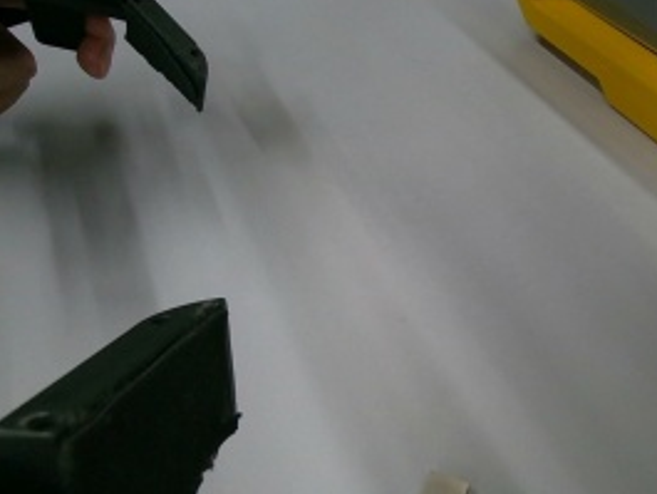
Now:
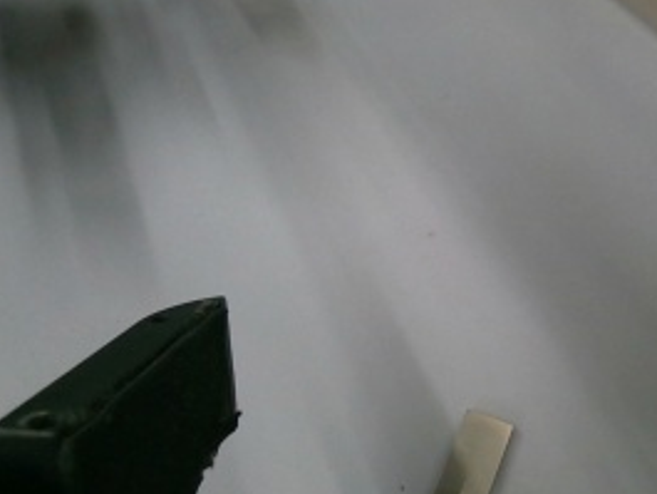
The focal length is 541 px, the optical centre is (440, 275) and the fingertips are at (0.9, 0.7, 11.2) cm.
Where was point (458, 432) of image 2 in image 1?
[422, 490]
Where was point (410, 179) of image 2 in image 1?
[385, 270]
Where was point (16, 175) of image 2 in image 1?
[48, 264]
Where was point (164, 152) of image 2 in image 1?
[176, 247]
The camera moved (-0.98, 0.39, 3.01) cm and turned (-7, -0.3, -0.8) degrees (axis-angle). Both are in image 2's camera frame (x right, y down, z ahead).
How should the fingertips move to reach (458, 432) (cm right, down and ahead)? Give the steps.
Match in image 1: (422, 490)
Lens distortion: small
Corrected for the turn = (422, 490) rotated by (7, 0.3, 0.8) degrees = (423, 416)
Parallax in x = 423 - 458 = -35 px
Pixels from centre = 423 - 440 = -17 px
Depth = (focal length * move right - pixels from centre * move ahead) / parallax = (541 * (-0.98) - (-17) * 3.01) / (-35) = (-530.18 - (-51.17)) / (-35) = -479.01 / (-35) = 13.7 cm
Right of the camera = (x - centre x) * depth / focal length = (458 - 440) * 13.7 / 541 = 0.5 cm
Down from the camera = (y - centre y) * depth / focal length = (432 - 275) * 13.7 / 541 = 4.0 cm
Offset = (right, down, depth) - fingertips = (0.5, 4.0, 13.7) - (0.9, 0.7, 11.2) = (-0.4, 3.3, 2.5) cm
If I closed now, would that point be between the fingertips? no
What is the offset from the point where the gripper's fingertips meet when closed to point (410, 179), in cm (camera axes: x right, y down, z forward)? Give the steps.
Match in image 1: (385, 270)
Lens distortion: small
Corrected for the turn = (385, 270) rotated by (7, 0.3, 0.8) degrees = (388, 203)
Parallax in y = 203 - 179 = 24 px
Pixels from centre = 203 - 275 = -72 px
Depth = (focal length * move down - pixels from centre * move ahead) / parallax = (541 * 0.39 - (-72) * 3.01) / 24 = (210.99 - (-216.72)) / 24 = 427.71 / 24 = 17.8 cm
Right of the camera = (x - centre x) * depth / focal length = (410 - 440) * 17.8 / 541 = -1.0 cm
Down from the camera = (y - centre y) * depth / focal length = (179 - 275) * 17.8 / 541 = -3.2 cm
Offset = (right, down, depth) - fingertips = (-1.0, -3.2, 17.8) - (0.9, 0.7, 11.2) = (-1.9, -3.9, 6.6) cm
If I closed now, would that point be between the fingertips? no
